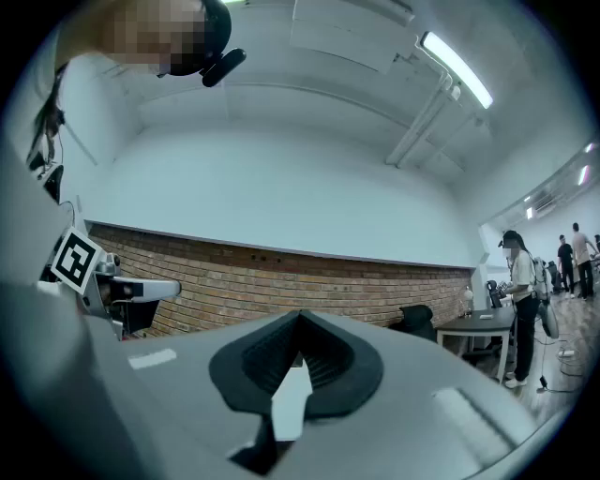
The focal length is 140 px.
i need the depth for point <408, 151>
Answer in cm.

143.8 cm.

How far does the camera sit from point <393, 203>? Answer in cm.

136.1 cm.

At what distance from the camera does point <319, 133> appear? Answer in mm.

1617 mm.

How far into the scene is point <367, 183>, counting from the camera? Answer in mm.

1397 mm.

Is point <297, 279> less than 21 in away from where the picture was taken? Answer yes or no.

No.

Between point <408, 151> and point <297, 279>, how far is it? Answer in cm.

211.3 cm.

